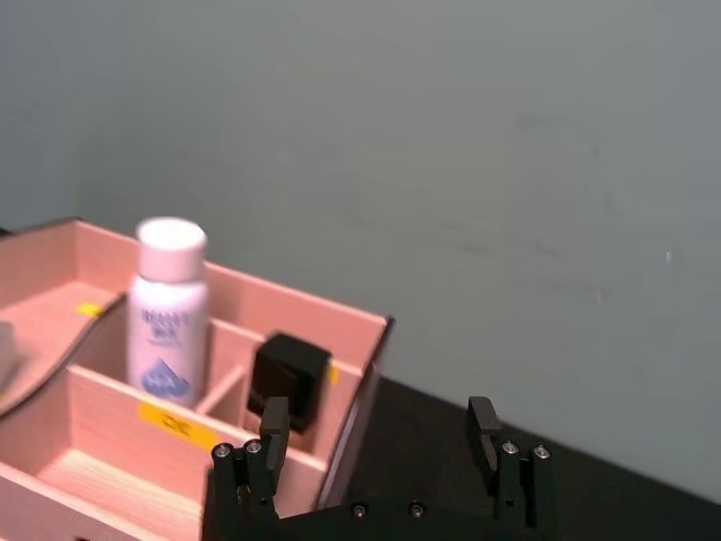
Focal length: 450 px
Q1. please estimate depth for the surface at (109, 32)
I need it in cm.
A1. 48.3 cm from the camera.

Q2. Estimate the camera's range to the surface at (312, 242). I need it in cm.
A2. About 48.1 cm.

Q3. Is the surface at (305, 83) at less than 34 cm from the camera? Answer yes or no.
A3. No.

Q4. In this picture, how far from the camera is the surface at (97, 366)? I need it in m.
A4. That's 0.272 m.

